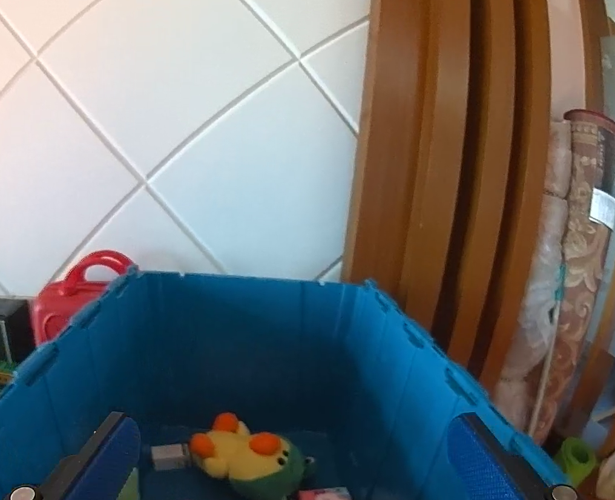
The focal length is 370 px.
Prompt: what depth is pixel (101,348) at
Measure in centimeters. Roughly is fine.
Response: 37

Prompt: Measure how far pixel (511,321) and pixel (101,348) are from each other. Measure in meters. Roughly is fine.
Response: 0.89

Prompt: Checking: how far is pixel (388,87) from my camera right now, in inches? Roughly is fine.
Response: 27

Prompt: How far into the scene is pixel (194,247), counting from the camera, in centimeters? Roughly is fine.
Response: 77

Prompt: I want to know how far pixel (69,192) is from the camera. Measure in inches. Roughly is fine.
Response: 27

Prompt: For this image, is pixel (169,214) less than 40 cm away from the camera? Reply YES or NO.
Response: NO

